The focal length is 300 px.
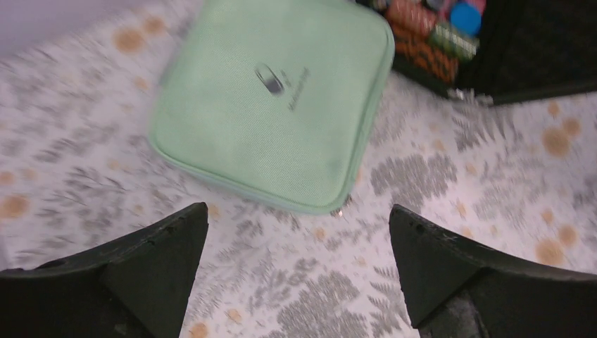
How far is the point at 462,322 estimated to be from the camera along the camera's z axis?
0.080m

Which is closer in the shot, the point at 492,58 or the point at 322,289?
the point at 322,289

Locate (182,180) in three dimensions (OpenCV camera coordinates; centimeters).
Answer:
(-15.2, 1.1, 39.2)

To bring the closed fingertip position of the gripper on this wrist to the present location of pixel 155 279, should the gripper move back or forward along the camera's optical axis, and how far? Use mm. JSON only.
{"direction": "back", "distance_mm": 53}

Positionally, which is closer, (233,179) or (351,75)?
(233,179)

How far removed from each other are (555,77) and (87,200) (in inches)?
23.04

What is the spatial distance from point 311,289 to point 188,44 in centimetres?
32.6

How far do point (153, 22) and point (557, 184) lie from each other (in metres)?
0.642

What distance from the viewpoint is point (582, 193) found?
1.485 feet

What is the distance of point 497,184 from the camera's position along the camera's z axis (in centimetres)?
44.0

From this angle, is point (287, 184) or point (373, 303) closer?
point (287, 184)

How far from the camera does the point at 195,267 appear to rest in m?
0.130

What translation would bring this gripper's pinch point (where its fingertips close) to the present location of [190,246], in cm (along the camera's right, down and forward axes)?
(-4.4, 1.2, -2.3)

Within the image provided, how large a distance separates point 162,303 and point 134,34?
0.439 meters

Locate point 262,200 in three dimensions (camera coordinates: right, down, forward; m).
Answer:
(-0.039, 0.029, 0.318)

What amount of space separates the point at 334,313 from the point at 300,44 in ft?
1.080

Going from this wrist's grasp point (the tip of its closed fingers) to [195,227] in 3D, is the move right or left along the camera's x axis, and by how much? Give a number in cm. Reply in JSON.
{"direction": "left", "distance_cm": 4.3}

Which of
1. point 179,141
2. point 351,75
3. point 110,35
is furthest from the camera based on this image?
point 110,35

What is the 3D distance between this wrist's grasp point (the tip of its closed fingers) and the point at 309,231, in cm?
25.6

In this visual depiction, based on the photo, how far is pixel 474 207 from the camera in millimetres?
430

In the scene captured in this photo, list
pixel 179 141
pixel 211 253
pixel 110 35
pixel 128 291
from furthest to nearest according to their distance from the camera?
1. pixel 110 35
2. pixel 211 253
3. pixel 179 141
4. pixel 128 291

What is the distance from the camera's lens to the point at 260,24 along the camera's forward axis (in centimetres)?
34.4

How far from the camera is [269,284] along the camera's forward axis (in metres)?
0.381

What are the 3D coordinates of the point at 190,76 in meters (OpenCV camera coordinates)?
(-0.117, -0.102, 0.321)

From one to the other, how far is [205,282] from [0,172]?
11.29 inches

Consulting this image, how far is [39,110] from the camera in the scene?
1.274 feet

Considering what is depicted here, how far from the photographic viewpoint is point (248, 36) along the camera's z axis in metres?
0.340
